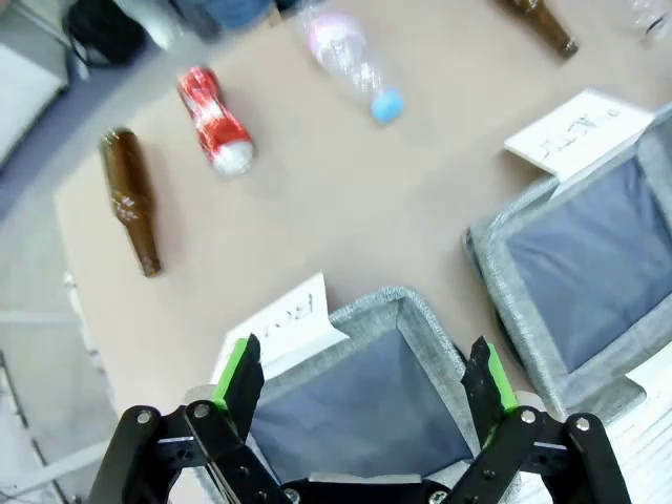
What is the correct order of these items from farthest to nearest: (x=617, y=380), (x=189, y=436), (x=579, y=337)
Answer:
(x=579, y=337)
(x=617, y=380)
(x=189, y=436)

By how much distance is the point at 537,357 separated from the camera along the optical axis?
0.269m

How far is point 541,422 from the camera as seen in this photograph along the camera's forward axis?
0.094m

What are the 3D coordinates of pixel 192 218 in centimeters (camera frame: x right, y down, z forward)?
(-17.2, -4.7, 43.5)

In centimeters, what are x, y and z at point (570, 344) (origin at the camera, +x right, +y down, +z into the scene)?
(24.7, 9.2, 34.1)

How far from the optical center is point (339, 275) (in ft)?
1.304

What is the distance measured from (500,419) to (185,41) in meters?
1.803

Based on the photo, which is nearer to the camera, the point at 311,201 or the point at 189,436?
the point at 189,436

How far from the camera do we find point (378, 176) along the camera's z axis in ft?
1.296

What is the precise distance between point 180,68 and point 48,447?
200.2 cm

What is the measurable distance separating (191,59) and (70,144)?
772 mm

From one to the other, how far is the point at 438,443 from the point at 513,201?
26.0 cm

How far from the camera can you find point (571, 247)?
347mm

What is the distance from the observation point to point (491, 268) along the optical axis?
0.277 m

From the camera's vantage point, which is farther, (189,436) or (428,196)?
(428,196)

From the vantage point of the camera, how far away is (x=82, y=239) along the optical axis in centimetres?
47.2

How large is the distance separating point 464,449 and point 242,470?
357mm

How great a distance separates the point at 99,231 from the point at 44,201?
5.244 feet

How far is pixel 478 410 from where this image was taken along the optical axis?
125 mm

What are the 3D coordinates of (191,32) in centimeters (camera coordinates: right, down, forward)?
(-64.4, -100.7, 140.8)

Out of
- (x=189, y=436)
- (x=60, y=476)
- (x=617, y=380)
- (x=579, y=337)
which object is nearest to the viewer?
(x=189, y=436)

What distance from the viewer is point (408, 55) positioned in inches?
15.52

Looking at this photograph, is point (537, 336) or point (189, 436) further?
point (537, 336)
